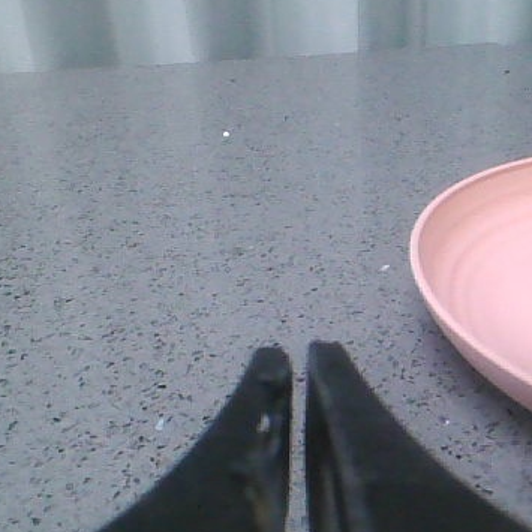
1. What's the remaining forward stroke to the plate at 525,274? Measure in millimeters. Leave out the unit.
171
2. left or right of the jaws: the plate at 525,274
right
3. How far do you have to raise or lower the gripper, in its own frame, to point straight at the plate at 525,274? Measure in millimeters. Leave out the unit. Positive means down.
51
